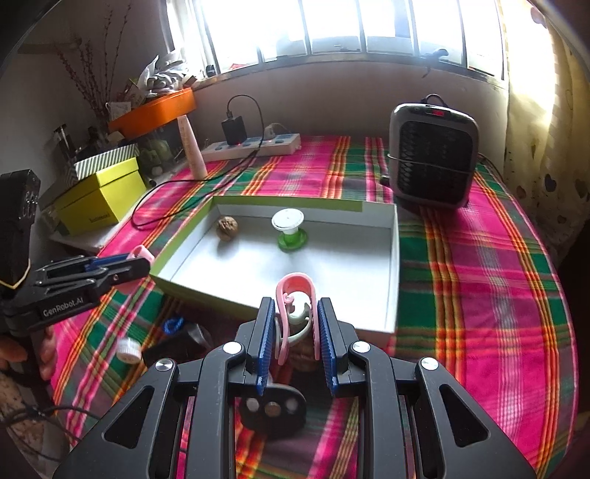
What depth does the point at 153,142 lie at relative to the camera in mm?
502

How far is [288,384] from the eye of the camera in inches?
5.96

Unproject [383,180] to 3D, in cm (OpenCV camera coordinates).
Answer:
(13.9, -10.3, 31.9)

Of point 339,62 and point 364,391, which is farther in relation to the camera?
point 339,62

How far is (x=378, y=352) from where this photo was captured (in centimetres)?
7.1

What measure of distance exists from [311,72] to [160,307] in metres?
0.602

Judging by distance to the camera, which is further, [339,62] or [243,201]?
[339,62]

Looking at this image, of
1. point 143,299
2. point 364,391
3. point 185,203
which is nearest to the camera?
point 364,391

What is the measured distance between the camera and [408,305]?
0.180 meters

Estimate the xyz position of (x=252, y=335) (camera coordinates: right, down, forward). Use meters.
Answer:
(-0.016, 0.035, 0.085)

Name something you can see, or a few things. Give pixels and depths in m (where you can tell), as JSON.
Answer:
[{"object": "blue ring", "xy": [173, 324]}, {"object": "plaid cloth", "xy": [479, 276], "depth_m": 0.177}, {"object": "black block", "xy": [173, 345], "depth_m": 0.159}, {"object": "grey heater", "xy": [433, 155], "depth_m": 0.216}]

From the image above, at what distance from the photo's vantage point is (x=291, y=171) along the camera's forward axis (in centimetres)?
39.0

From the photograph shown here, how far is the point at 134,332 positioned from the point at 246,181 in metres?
0.306

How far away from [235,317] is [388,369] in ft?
0.518

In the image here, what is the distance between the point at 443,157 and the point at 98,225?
2.245 ft

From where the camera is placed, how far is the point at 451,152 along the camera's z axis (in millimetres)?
201

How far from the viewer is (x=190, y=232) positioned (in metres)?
0.269

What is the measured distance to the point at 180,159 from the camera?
23.01 inches
